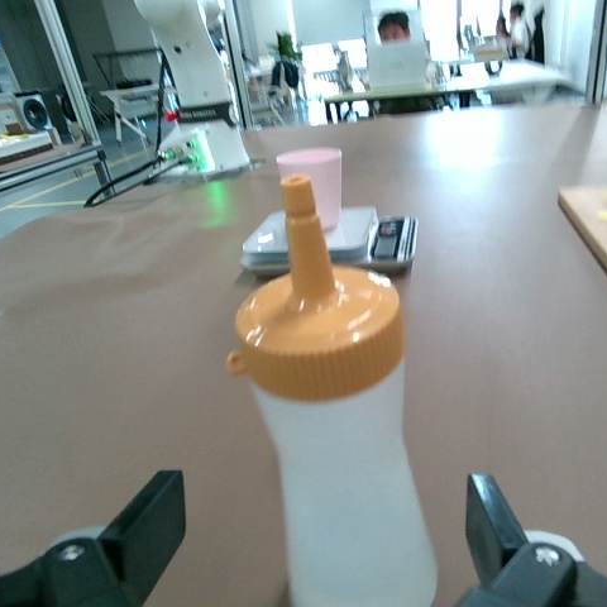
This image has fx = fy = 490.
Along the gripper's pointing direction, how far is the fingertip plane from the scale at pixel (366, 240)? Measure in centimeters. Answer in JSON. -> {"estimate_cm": 40.5}
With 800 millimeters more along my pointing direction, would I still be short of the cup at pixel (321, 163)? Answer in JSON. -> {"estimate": false}
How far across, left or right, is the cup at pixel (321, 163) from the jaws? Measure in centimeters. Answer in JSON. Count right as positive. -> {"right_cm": -3.0}
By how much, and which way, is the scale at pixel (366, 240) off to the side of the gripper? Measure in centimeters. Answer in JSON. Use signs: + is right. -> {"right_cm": 1.9}
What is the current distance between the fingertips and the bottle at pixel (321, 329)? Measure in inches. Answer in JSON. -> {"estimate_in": 2.3}
